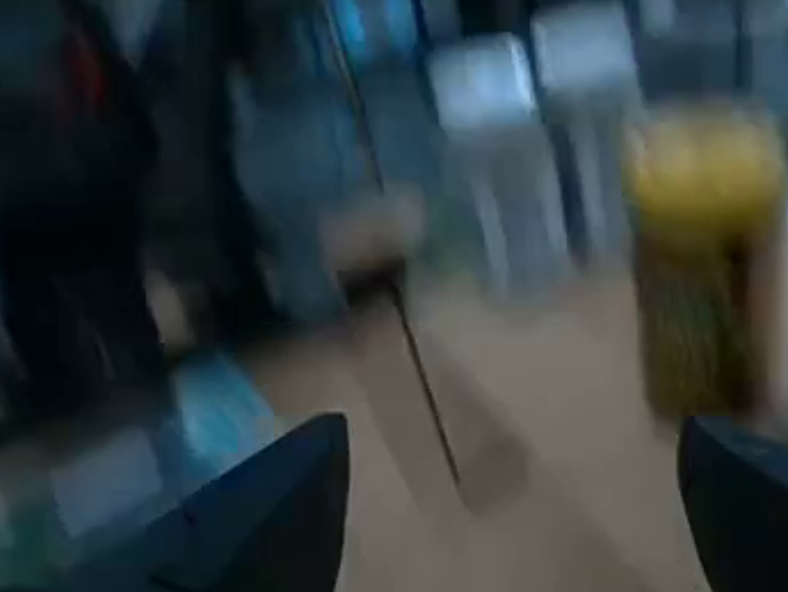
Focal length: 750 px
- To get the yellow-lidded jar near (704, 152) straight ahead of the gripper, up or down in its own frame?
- up
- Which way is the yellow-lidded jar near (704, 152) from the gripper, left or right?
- right
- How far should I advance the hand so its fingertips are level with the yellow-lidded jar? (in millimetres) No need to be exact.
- approx. 139 millimeters
